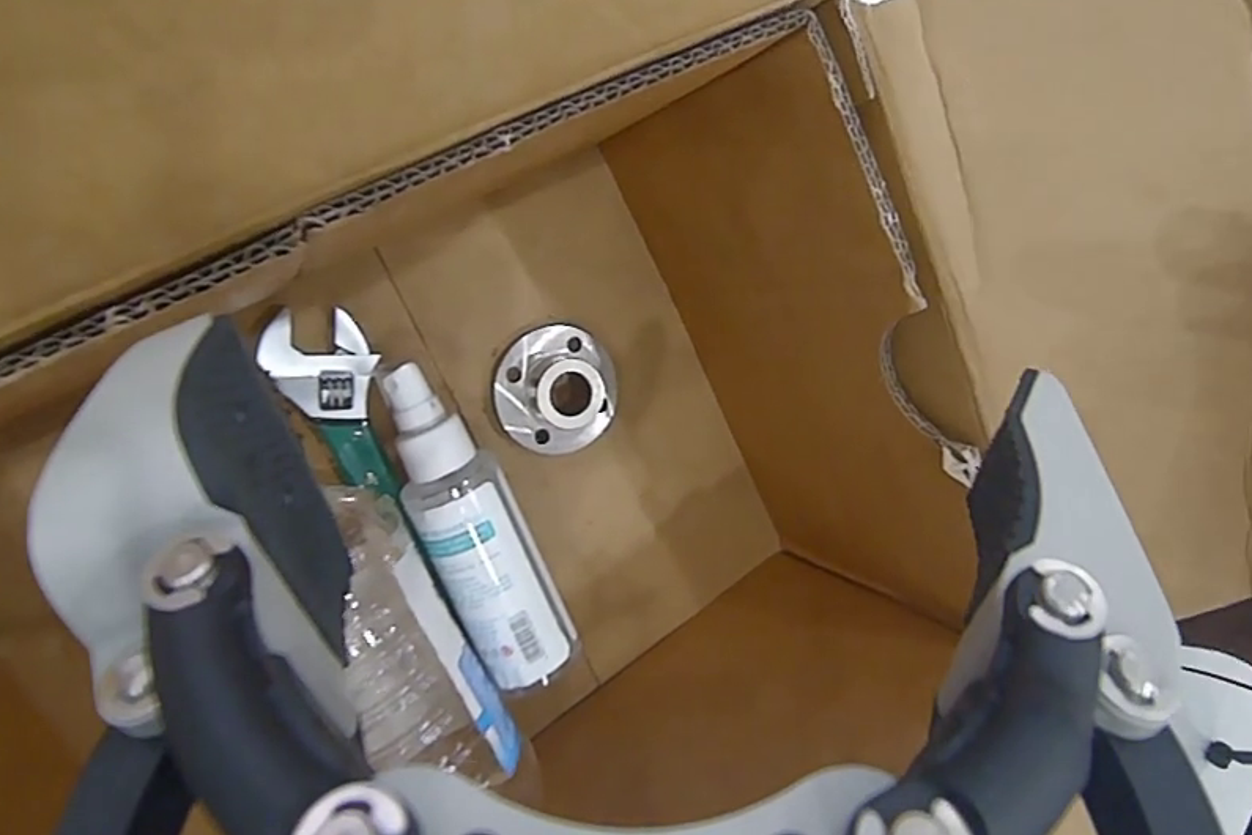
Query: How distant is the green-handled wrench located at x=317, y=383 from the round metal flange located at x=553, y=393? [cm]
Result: roughly 9 centimeters
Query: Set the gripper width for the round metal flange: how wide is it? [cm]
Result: roughly 5 centimeters
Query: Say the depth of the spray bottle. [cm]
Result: roughly 28 centimeters
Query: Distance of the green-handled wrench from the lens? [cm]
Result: roughly 27 centimeters
